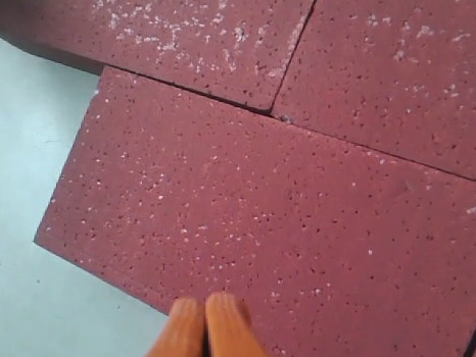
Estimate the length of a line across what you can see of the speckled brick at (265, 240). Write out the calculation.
Actual size ≈ 23.6 cm
Endpoints: (69, 159), (473, 326)
Apparent size = √((473 − 69)² + (326 − 159)²) = 437 px
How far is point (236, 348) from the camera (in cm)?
9.2
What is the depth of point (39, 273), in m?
0.370
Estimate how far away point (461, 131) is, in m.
0.232
